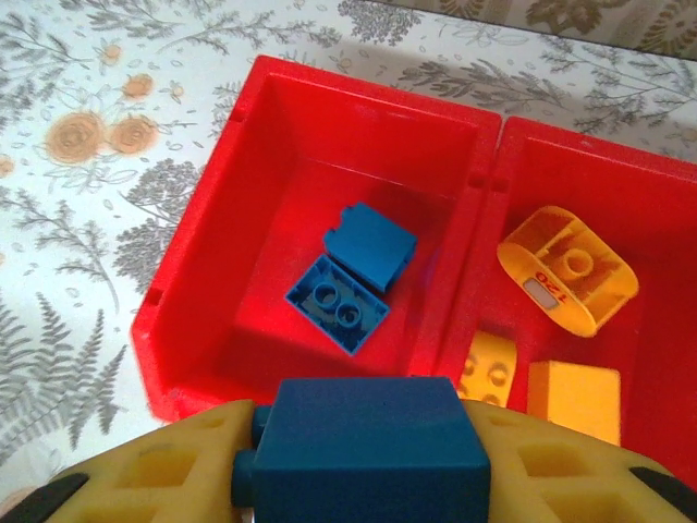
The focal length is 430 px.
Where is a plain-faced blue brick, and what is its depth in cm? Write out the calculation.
Position in the image: (370, 244)
Opposite edges: (341, 222), (402, 269)
Span in the image = sqrt((402 - 341)**2 + (269 - 222)**2) = 77 px
Physical span ~ 4.1 cm
Distance from the camera = focal length * physical span / span in the image = 430 * 4.1 / 77 = 22.9 cm
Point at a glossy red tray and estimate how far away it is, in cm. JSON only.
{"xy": [196, 272], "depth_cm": 19.2}
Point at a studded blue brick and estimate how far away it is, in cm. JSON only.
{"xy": [338, 307], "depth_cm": 21.8}
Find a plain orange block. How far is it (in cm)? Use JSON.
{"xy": [576, 401], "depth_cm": 19.5}
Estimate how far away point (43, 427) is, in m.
0.24
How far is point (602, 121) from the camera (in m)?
0.27
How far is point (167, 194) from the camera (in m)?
0.28
